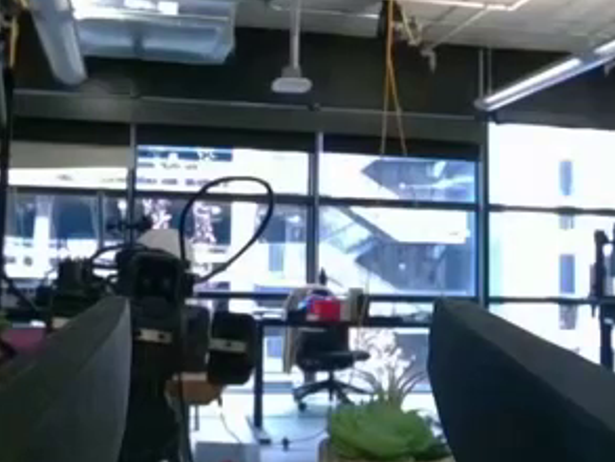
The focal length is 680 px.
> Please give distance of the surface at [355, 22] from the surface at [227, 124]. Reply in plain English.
About 1.18 m.
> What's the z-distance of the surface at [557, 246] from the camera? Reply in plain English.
The depth is 5.39 m.
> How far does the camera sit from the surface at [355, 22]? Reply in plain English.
I'd say 4.86 m.
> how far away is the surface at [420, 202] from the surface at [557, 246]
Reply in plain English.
approx 1.09 m
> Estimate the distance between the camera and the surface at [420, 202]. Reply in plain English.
Its depth is about 5.26 m.
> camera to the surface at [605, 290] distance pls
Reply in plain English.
Roughly 5.09 m from the viewpoint.
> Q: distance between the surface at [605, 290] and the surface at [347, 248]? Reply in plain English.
Roughly 1.83 m.
